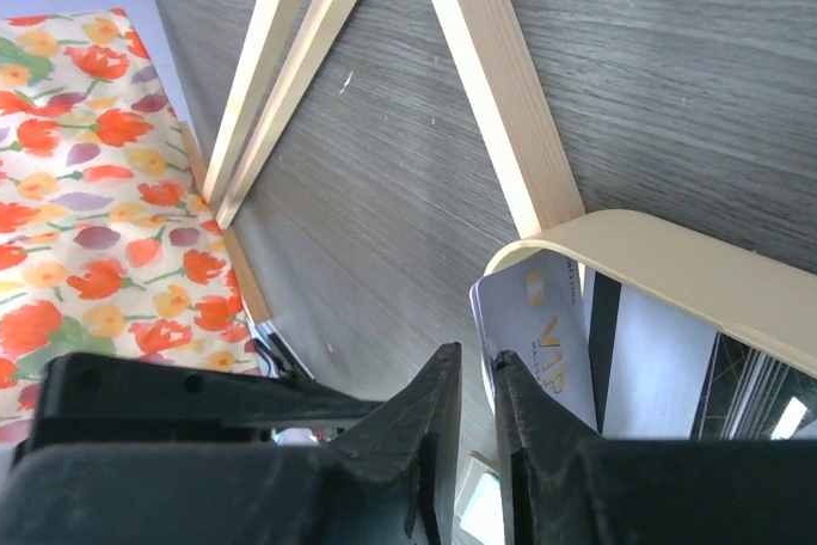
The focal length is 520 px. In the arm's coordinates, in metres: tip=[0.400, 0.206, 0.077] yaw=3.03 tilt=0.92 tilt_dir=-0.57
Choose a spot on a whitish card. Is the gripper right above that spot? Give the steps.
Whitish card: at (539, 341)
Spot straight below the gripper: (539, 324)
Error right in the picture: about 0.002 m
Error up in the picture: about -0.004 m
Picture right, in the arm's axes = (cos(yaw), sin(yaw)) = (cos(3.03), sin(3.03)) = (-0.994, 0.111)
Picture up, in the arm's axes = (-sin(yaw), cos(yaw)) = (-0.111, -0.994)
Move = error right * picture right + error up * picture up = 0.002 * (-0.994, 0.111) + (-0.004) * (-0.111, -0.994) = (-0.002, 0.004) m
New position = tip + move = (0.400, 0.206) + (-0.002, 0.004) = (0.398, 0.210) m
Length of the move = sqrt((-0.002)^2 + 0.004^2) = 0.004 m
Lined up (within 0.02 m)? 0.004 < 0.02, so yes
